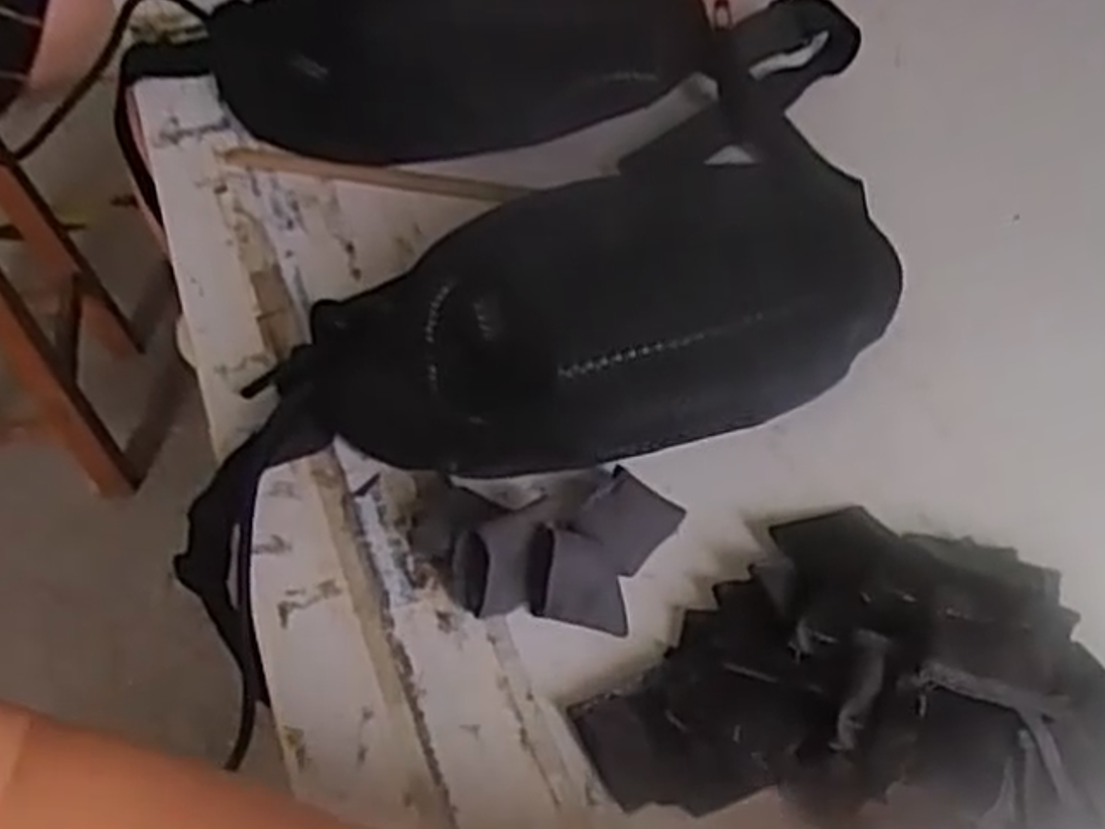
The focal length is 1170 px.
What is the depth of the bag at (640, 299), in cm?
53.9
